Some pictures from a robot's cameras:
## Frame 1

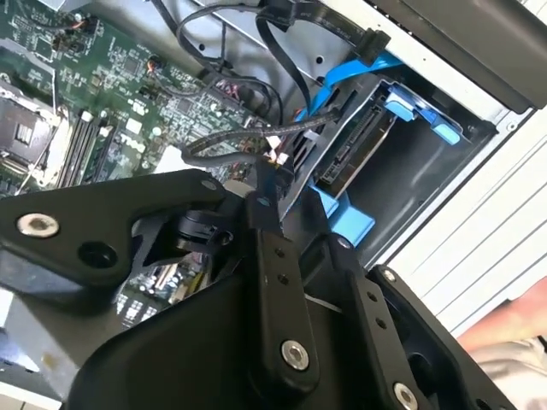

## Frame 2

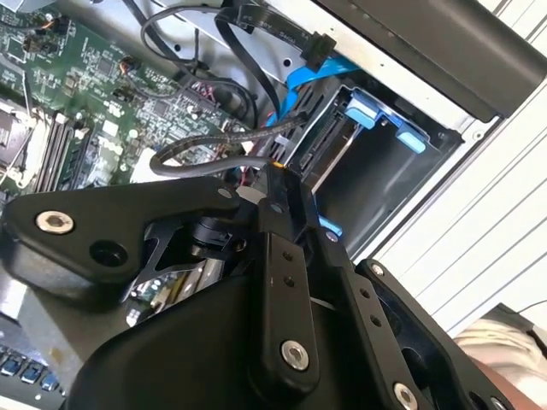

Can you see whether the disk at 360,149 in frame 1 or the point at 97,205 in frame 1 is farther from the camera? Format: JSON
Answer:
{"result": "disk at 360,149 in frame 1"}
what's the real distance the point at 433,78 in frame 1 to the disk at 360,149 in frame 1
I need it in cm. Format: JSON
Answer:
{"result_cm": 5.5}
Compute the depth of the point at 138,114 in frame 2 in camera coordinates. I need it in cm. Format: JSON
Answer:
{"result_cm": 32.7}
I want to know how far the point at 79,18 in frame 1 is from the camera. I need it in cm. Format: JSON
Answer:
{"result_cm": 29.6}
